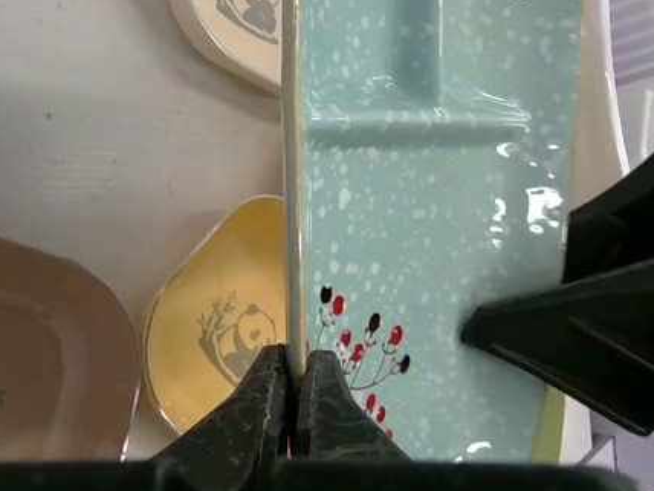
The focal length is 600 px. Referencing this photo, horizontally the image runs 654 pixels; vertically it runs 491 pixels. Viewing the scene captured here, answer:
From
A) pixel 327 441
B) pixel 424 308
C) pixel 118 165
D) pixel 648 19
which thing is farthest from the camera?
pixel 648 19

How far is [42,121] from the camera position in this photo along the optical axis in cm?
27.4

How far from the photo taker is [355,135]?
6.60 inches

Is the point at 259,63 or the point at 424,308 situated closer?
the point at 424,308

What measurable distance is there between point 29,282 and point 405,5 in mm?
179

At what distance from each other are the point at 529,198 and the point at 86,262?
0.199m

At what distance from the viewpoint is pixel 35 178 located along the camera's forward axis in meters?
0.269

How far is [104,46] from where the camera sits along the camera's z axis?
0.301m

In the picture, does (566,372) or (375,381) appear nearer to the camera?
(375,381)

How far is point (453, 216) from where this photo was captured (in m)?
0.197

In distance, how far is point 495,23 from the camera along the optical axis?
19.7 centimetres

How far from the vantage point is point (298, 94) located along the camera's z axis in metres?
0.151

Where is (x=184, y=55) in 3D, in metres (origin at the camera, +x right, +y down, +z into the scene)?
(-0.078, -0.103, 0.337)

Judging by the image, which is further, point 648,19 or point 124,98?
point 648,19

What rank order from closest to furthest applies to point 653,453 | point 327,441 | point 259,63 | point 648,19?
1. point 327,441
2. point 259,63
3. point 648,19
4. point 653,453

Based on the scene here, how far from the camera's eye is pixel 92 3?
0.299 meters

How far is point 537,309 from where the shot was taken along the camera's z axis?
0.203 metres

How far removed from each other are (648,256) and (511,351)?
0.255 feet

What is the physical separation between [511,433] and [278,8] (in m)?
0.299

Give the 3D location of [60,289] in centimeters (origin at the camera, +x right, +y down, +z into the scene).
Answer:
(-11.2, 1.9, 25.0)

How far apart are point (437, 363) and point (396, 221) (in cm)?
5.4

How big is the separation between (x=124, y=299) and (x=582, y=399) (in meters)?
0.212

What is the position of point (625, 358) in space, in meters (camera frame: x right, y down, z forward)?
(0.106, 0.040, 0.209)
